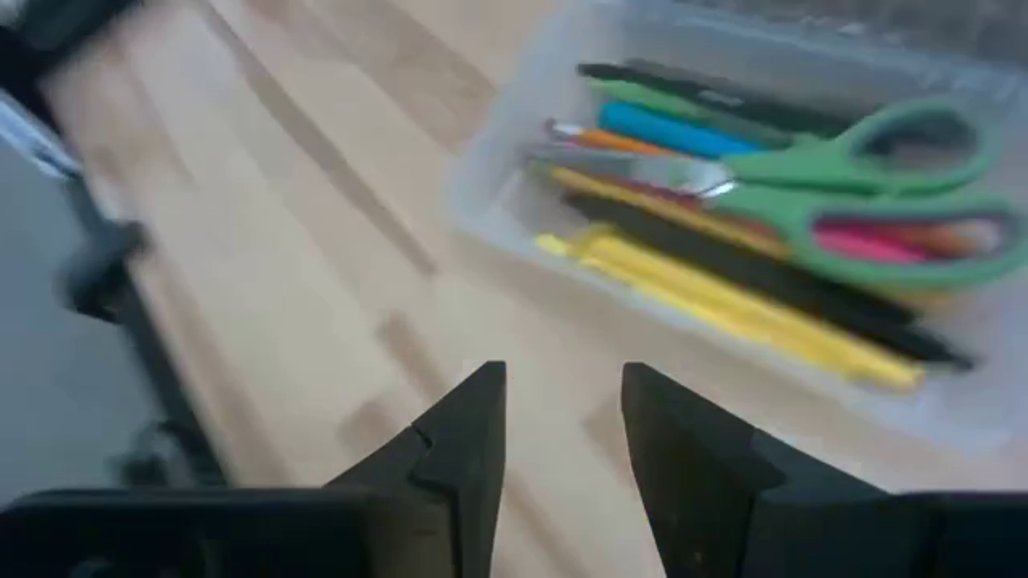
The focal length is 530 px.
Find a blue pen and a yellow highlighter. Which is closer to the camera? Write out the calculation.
Blue pen: pixel (627, 119), depth ≈ 25.0 cm
Yellow highlighter: pixel (747, 315), depth ≈ 20.7 cm
Comparison: 20.7 < 25.0
Answer: yellow highlighter
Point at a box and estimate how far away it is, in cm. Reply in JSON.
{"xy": [797, 58], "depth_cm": 24.9}
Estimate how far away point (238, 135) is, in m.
0.331
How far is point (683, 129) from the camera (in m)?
0.238
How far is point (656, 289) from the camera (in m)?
0.225
